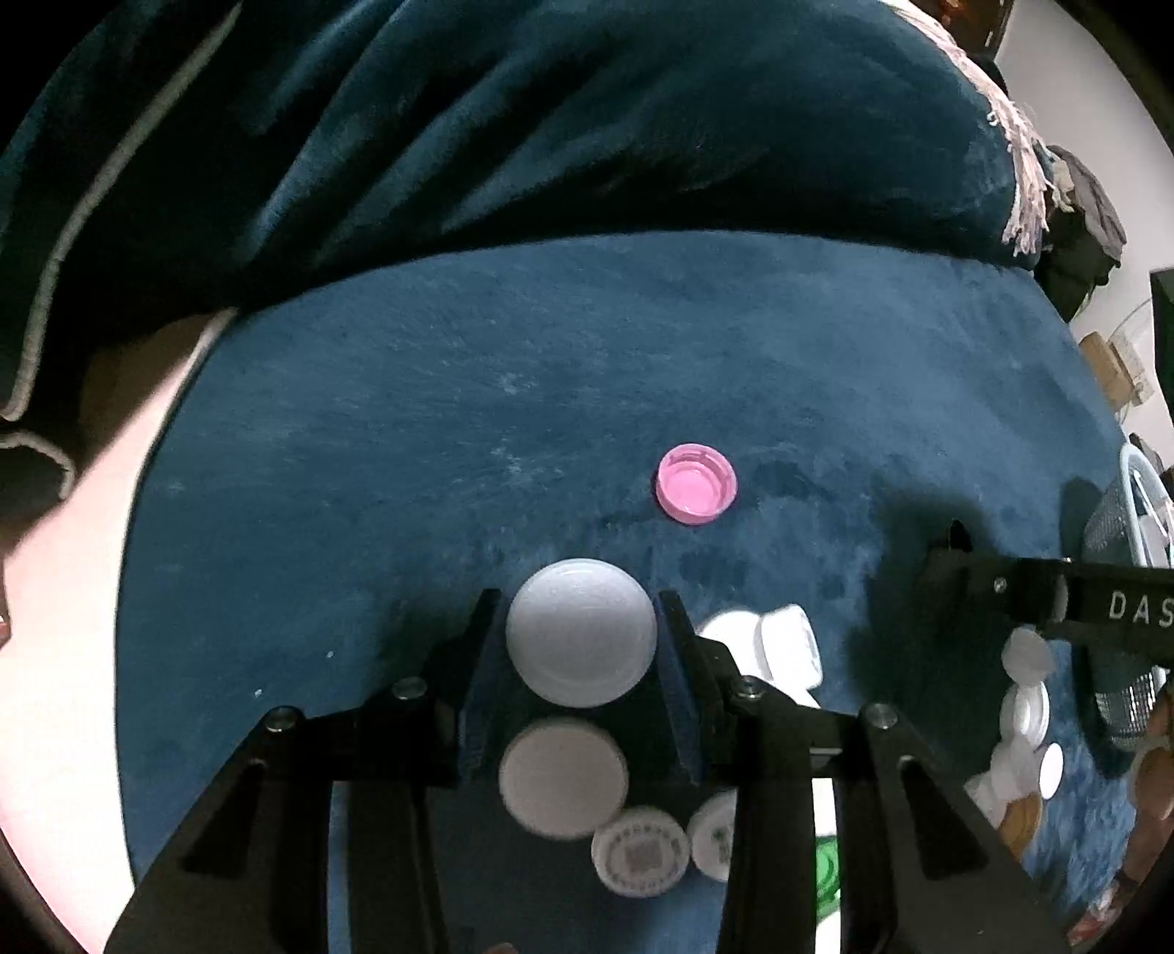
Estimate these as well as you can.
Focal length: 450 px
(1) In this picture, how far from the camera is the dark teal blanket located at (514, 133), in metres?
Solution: About 0.189 metres.
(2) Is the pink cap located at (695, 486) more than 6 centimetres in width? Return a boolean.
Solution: False
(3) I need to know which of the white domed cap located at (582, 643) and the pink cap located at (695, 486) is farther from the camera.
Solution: The pink cap.
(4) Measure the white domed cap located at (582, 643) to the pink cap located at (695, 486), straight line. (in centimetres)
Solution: About 8.5 centimetres.
